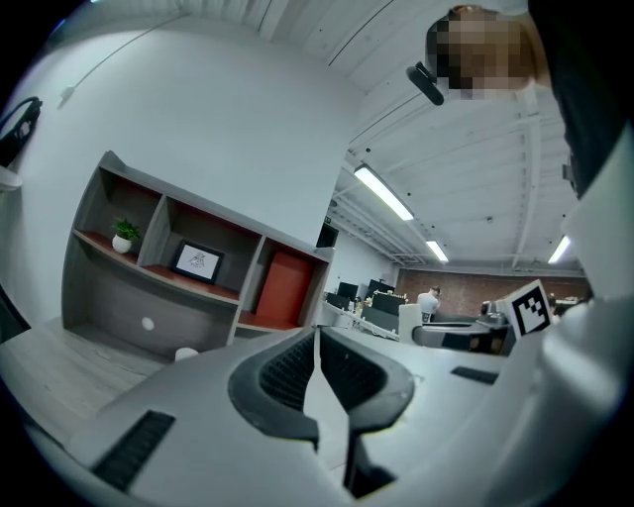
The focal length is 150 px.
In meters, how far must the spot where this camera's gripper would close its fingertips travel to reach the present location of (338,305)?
3.32

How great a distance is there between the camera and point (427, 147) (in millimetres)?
1301

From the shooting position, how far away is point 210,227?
1.499 ft

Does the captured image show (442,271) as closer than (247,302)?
No

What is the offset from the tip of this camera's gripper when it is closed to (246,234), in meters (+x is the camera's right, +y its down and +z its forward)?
(-0.263, -0.118, 0.384)

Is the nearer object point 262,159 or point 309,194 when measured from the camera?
point 262,159

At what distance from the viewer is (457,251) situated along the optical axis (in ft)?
10.37

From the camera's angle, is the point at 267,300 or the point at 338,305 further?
the point at 338,305

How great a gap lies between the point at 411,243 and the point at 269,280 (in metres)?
4.26

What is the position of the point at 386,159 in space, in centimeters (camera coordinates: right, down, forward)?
(93.0, -126.4, 173.6)

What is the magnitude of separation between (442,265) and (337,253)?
11.636 feet

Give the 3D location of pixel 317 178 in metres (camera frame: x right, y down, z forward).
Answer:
(-0.005, -0.368, 0.697)

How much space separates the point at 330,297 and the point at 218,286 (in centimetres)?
325.9

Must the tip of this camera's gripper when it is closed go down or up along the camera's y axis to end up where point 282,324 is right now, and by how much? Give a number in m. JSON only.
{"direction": "down", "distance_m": 0.214}

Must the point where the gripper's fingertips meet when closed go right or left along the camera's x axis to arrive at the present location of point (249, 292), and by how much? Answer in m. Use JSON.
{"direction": "left", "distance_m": 0.266}

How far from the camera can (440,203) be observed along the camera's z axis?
2049 millimetres

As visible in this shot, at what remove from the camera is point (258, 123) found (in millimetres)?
531

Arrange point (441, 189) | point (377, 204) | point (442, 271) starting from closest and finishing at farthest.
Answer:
point (441, 189)
point (377, 204)
point (442, 271)

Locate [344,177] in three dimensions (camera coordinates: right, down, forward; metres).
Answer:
(0.430, -1.250, 2.313)

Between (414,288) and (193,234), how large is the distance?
5.72 m

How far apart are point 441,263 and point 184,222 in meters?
5.83

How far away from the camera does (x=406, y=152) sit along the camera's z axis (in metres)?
1.50

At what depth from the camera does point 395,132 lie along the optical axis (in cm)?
131.2

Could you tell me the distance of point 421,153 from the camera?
1.42 m

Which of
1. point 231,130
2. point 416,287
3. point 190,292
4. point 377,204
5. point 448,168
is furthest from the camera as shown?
point 416,287

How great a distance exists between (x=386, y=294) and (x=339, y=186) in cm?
209.5

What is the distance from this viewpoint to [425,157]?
144.8 cm
